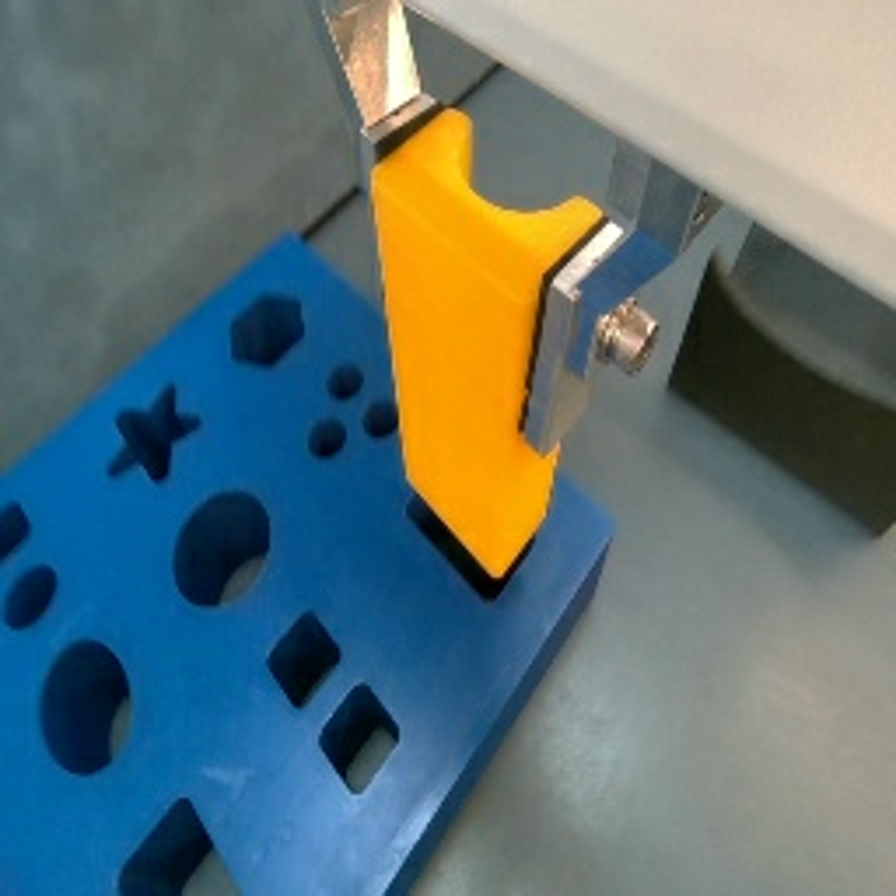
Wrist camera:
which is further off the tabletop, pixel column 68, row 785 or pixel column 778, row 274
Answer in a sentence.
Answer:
Pixel column 68, row 785 is higher.
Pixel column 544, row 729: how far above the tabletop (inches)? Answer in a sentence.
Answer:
It's 0.0 inches up.
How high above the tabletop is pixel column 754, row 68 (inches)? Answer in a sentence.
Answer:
Its height is 8.7 inches.
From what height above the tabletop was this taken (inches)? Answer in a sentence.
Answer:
It's 10.0 inches up.
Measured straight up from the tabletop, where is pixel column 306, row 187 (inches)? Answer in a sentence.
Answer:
Its height is 0.7 inches.
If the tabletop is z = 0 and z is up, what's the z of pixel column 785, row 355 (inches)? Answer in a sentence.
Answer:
It's 2.1 inches up.
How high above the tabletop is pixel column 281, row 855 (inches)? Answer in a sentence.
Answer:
It's 1.9 inches up.
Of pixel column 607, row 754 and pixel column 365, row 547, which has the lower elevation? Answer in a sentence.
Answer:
Pixel column 607, row 754 is lower.
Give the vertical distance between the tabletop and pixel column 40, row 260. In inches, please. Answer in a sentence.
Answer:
It's 2.3 inches up.
